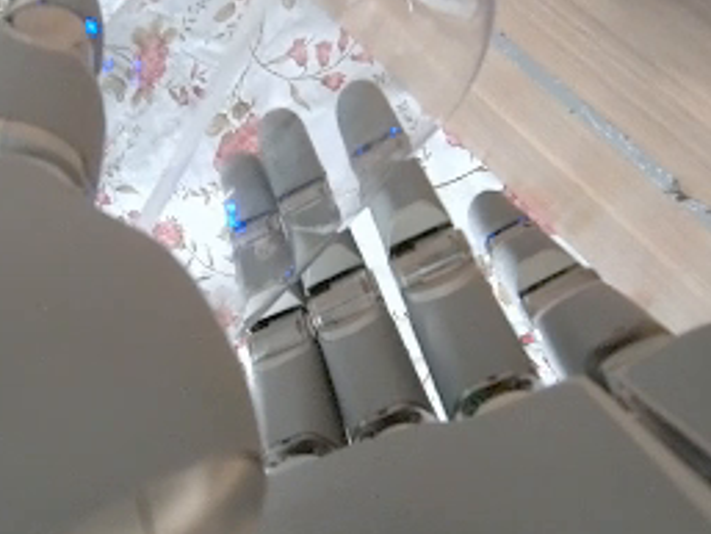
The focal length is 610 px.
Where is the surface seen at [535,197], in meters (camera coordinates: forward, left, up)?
(0.492, -0.132, 0.048)

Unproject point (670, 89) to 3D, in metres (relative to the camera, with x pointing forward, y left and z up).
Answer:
(0.207, -0.096, 0.050)

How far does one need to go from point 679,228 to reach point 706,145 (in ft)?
0.289

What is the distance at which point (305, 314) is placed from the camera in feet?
0.416

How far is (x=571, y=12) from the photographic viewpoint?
21.9 centimetres

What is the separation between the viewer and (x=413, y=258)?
0.128 meters

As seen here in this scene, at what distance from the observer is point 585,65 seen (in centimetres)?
24.1

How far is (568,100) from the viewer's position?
11.10 inches

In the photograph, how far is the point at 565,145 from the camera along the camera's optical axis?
0.330 metres

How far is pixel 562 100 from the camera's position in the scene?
28.7cm

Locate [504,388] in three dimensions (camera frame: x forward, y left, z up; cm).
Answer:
(10.8, -2.4, -1.9)

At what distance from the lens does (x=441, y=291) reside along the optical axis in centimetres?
12.2

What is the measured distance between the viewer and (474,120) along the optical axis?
0.452m
